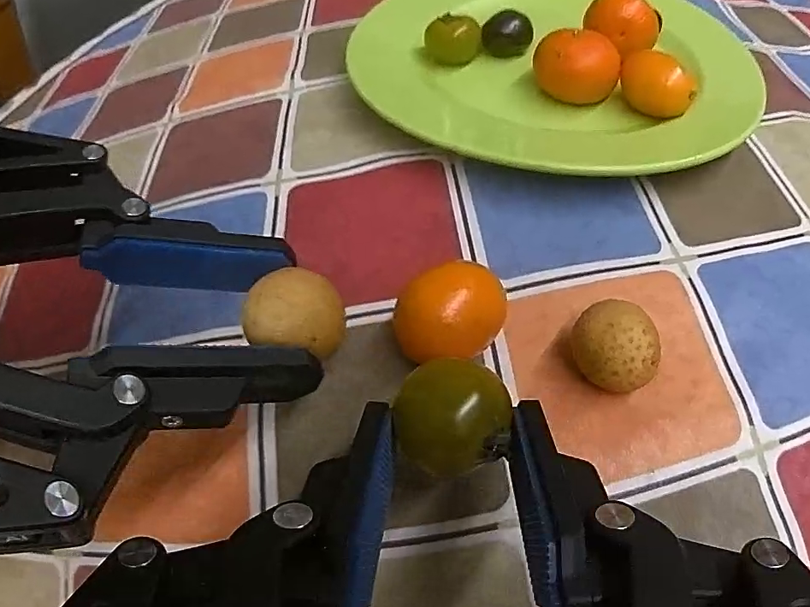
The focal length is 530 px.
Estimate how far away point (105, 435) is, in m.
0.082
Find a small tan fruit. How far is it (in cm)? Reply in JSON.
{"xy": [616, 346], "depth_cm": 14.3}
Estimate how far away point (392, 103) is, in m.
0.220
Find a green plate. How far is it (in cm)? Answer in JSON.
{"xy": [718, 122], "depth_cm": 20.7}
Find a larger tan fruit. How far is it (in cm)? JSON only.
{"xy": [295, 315], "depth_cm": 12.5}
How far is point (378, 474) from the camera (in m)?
0.098
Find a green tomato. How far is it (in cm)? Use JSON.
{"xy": [453, 415], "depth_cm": 11.3}
